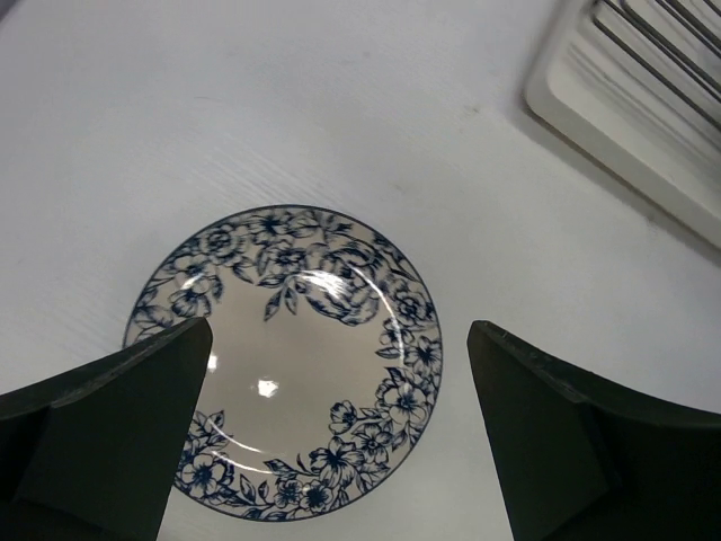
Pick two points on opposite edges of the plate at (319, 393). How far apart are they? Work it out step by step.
Real span ≈ 21.4 cm
Edge pixels: (239, 214), (343, 506)
Apparent span = √((343 − 239)² + (506 − 214)²) = 310 px
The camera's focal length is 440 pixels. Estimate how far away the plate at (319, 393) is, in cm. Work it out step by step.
Distance from the camera = focal length × real span / apparent span = 440 × 21.4 / 310 = 30.4 cm
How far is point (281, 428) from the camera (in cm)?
31.2
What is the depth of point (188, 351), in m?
0.13
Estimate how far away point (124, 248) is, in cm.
29.2
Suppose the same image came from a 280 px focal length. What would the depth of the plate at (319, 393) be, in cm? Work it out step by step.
Distance from the camera = focal length × real span / apparent span = 280 × 21.4 / 310 = 19.3 cm
